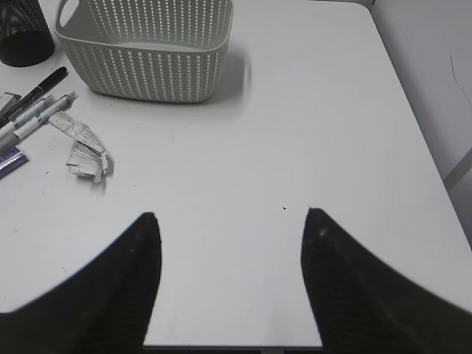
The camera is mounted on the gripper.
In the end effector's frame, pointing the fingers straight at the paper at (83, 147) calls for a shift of 167 mm left and 83 mm down.
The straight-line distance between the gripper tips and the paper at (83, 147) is 345 mm.
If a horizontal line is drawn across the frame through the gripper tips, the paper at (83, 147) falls above it.
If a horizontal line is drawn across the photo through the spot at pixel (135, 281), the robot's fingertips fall above it.
